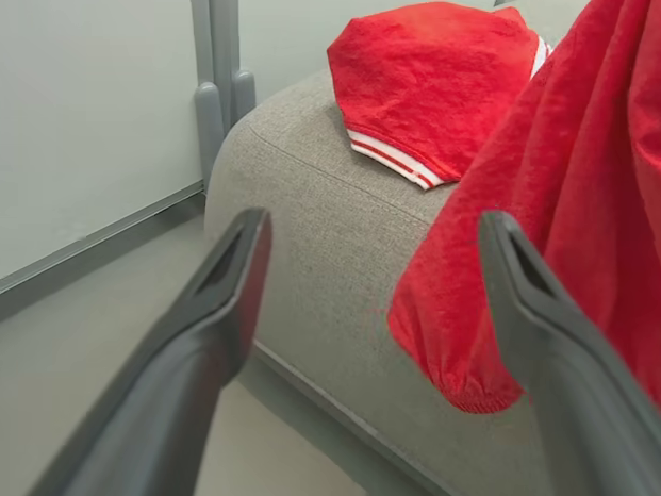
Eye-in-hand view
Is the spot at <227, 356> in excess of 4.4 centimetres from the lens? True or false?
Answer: True
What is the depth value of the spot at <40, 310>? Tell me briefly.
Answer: Seen from the camera, the spot at <40, 310> lies at a depth of 0.706 metres.
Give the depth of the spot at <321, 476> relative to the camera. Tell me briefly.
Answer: The distance from the camera to the spot at <321, 476> is 0.568 metres.
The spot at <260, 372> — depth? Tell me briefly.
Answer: From the viewpoint of this photo, the spot at <260, 372> is 0.652 metres away.
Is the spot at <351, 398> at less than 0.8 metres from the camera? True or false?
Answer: True
